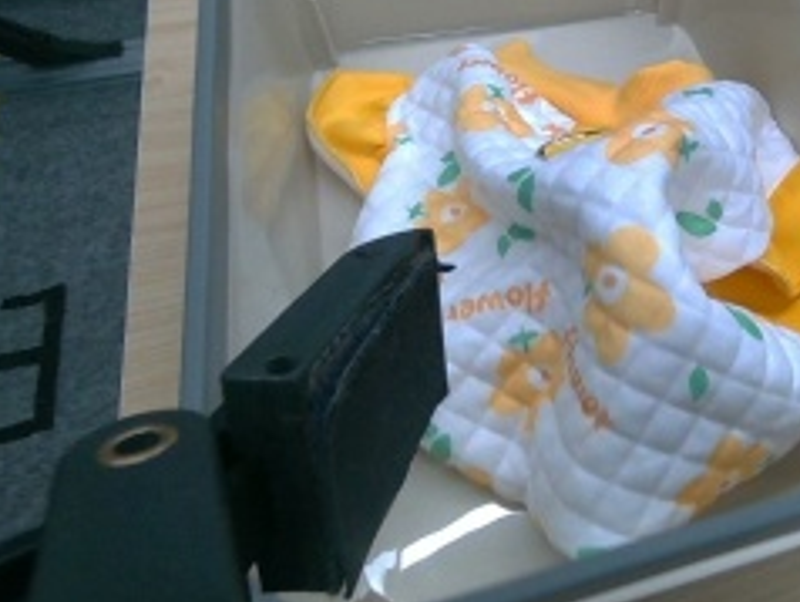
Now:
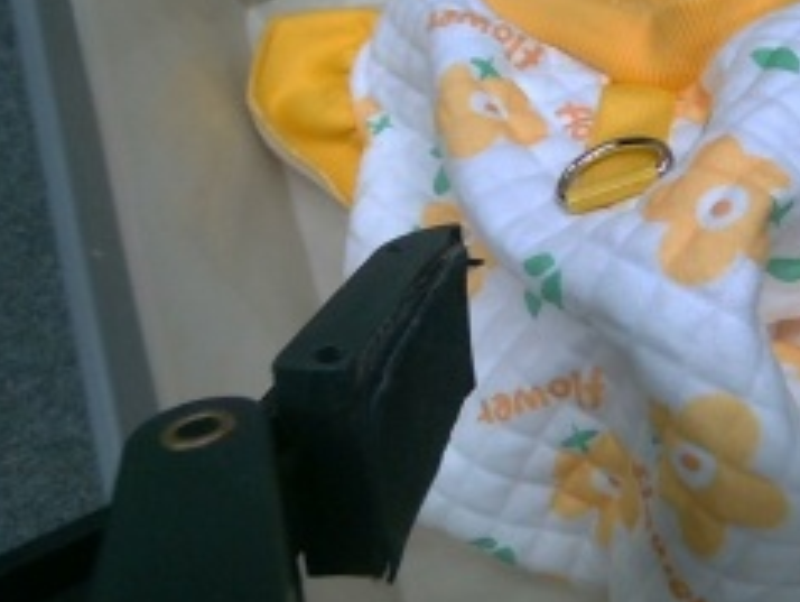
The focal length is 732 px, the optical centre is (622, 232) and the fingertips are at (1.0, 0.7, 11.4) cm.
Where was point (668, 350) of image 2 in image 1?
[603, 201]
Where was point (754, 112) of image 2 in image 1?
[678, 103]
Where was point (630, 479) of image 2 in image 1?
[560, 361]
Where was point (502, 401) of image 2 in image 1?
[468, 304]
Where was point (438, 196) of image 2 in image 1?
[439, 187]
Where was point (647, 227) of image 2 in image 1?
[597, 141]
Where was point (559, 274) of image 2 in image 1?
[533, 175]
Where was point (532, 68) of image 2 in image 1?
[528, 105]
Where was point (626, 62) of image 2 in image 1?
[595, 116]
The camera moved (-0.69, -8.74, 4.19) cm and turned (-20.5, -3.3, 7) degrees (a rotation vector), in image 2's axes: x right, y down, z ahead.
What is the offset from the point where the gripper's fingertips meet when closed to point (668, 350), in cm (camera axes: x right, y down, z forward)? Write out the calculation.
In image 1: (603, 201)
Lens distortion: small
With the camera's turn undone = (603, 201) rotated by (20.5, 3.3, -7) degrees = (625, -77)
Shift in y = -77 - 350 = -427 px
Pixels from centre = -77 - 232 = -309 px
Depth = (focal length * move down - pixels from centre * move ahead) / shift = (732 * (-8.74) - (-309) * 4.19) / (-427) = (-6397.68 - (-1294.71)) / (-427) = -5102.97 / (-427) = 12.0 cm
Right of the camera = (x - centre x) * depth / focal length = (668 - 622) * 12.0 / 732 = 0.8 cm
Down from the camera = (y - centre y) * depth / focal length = (350 - 232) * 12.0 / 732 = 1.9 cm
From the fingertips = (right, down, depth) - fingertips = (0.8, 1.9, 12.0) - (1.0, 0.7, 11.4) = (-0.2, 1.2, 0.6) cm
If I closed now, would that point be between the fingertips? maybe
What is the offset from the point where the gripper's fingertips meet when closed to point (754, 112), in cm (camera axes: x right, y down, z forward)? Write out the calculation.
In image 1: (678, 103)
Lens distortion: small
With the camera's turn undone = (678, 103) rotated by (20.5, 3.3, -7) degrees = (696, -210)
Shift in y = -210 - 112 = -322 px
Pixels from centre = -210 - 232 = -442 px
Depth = (focal length * move down - pixels from centre * move ahead) / shift = (732 * (-8.74) - (-442) * 4.19) / (-322) = (-6397.68 - (-1851.98)) / (-322) = -4545.7 / (-322) = 14.1 cm
Right of the camera = (x - centre x) * depth / focal length = (754 - 622) * 14.1 / 732 = 2.5 cm
Down from the camera = (y - centre y) * depth / focal length = (112 - 232) * 14.1 / 732 = -2.3 cm
From the fingertips = (right, down, depth) - fingertips = (2.5, -2.3, 14.1) - (1.0, 0.7, 11.4) = (1.5, -3.0, 2.7) cm
If I closed now, would that point be between the fingertips? no
